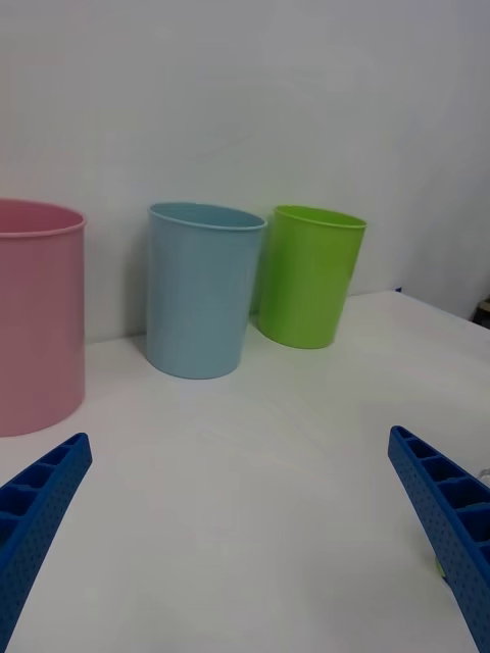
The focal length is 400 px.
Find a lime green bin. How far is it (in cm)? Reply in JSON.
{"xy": [307, 273], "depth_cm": 62.5}
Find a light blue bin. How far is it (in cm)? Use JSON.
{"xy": [198, 291], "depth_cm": 48.9}
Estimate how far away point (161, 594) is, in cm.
29.3
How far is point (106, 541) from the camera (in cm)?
32.2
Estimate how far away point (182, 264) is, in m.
0.478
